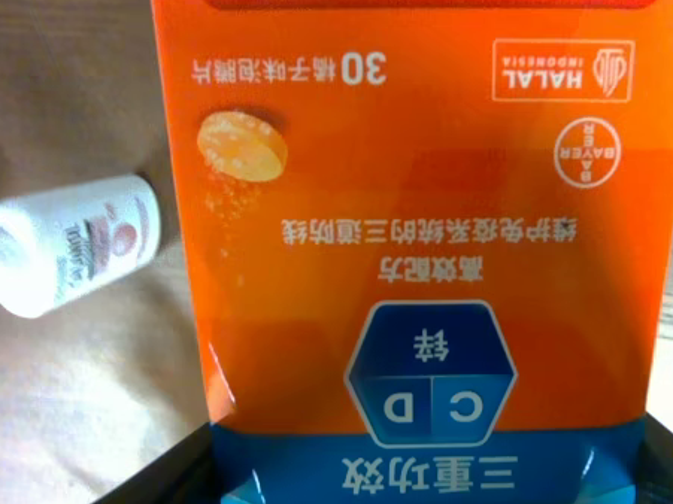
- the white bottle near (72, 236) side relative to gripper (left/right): left
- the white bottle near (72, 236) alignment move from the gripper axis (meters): left 0.178, then down 0.029
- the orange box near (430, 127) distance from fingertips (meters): 0.060
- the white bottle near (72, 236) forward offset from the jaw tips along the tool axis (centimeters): 16.1
